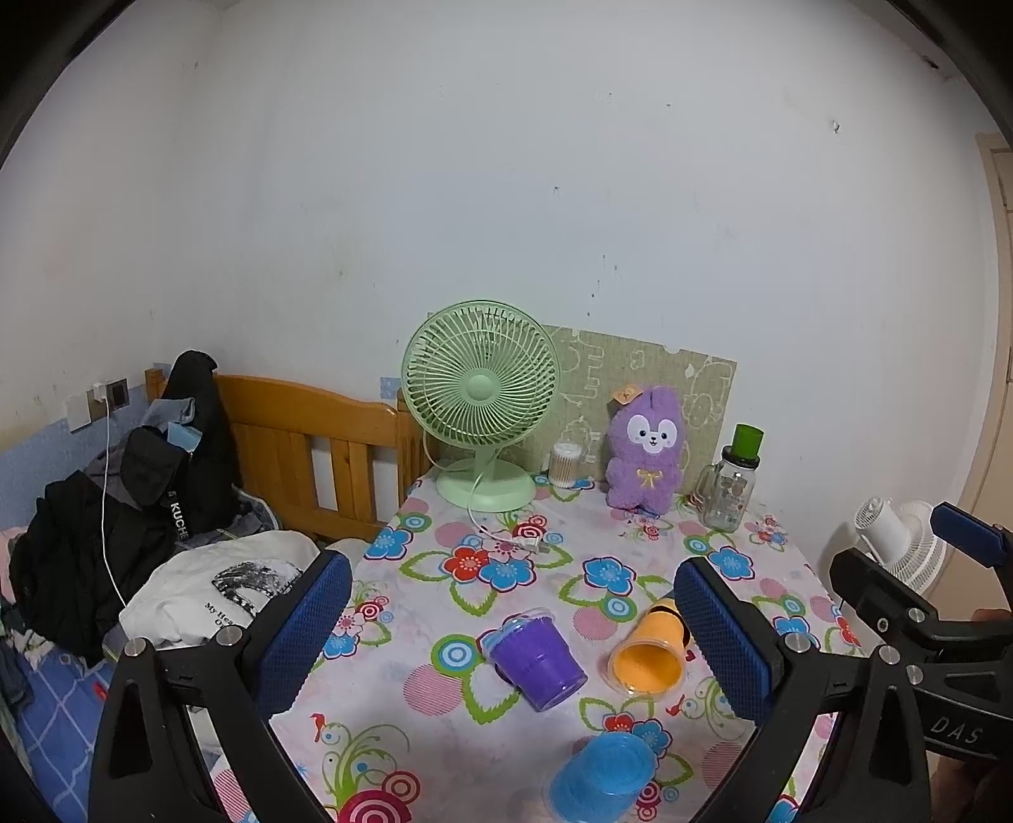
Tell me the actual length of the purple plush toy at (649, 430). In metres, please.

0.208

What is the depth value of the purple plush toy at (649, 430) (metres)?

0.638

